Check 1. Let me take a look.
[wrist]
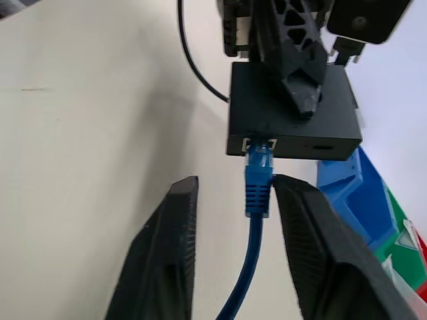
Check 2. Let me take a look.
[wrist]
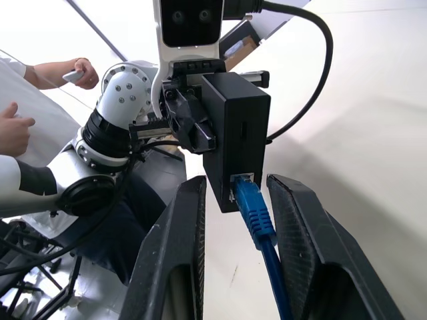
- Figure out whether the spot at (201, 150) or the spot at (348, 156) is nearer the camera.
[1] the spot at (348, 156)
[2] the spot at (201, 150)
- [2] the spot at (201, 150)
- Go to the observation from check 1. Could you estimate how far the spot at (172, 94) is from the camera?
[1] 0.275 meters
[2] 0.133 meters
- [1] 0.275 meters
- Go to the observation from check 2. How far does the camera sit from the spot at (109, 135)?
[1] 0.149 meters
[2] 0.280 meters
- [2] 0.280 meters
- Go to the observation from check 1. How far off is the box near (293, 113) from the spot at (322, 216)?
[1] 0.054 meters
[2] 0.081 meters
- [1] 0.054 meters
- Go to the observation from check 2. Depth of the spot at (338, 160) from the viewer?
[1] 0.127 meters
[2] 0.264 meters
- [2] 0.264 meters
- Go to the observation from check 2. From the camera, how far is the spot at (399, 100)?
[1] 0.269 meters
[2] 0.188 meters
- [1] 0.269 meters
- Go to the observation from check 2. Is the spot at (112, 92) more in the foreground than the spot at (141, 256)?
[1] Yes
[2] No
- [2] No
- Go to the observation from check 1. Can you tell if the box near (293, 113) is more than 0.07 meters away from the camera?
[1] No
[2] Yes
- [2] Yes
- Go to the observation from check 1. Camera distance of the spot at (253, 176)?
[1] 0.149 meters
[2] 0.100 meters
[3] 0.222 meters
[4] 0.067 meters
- [2] 0.100 meters
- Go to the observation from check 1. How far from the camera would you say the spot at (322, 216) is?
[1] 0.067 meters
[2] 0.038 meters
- [1] 0.067 meters
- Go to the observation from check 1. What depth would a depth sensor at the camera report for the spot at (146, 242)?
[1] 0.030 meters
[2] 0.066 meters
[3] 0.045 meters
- [2] 0.066 meters
